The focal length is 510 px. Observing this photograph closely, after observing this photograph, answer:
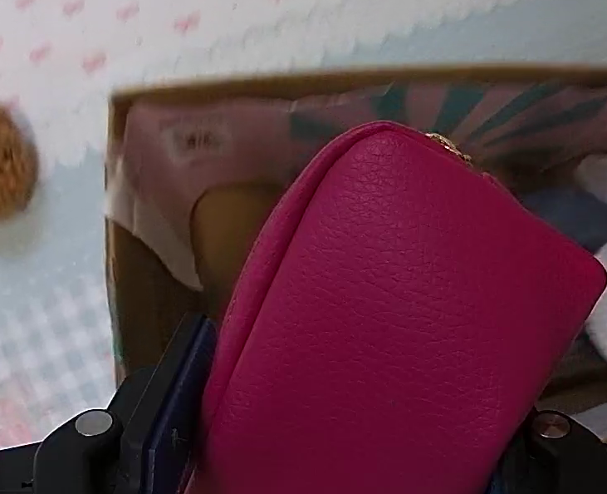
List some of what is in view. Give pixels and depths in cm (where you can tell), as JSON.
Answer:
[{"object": "open cardboard box", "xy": [150, 87]}, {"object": "magenta leather pouch", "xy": [391, 353], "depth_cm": 7.3}]

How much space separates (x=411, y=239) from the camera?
7.4 cm

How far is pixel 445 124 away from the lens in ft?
0.703

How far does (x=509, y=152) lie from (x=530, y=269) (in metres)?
0.195

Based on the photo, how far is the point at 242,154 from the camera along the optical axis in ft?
0.711

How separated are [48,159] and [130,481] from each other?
23.5 centimetres

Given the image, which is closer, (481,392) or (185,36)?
(481,392)

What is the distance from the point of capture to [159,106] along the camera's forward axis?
17.0 centimetres

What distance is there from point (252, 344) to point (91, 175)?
21.4 centimetres

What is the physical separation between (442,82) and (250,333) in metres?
0.141

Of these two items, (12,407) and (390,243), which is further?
(12,407)

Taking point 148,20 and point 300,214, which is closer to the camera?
point 300,214

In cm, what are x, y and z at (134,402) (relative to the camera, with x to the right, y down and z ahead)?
(-2.8, 2.6, 7.8)

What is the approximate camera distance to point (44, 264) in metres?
0.248

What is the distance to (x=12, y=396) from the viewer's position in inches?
9.27

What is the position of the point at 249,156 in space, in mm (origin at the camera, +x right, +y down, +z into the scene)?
(-24, -39, 222)

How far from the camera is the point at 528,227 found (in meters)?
0.076

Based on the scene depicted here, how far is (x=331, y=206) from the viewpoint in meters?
0.075
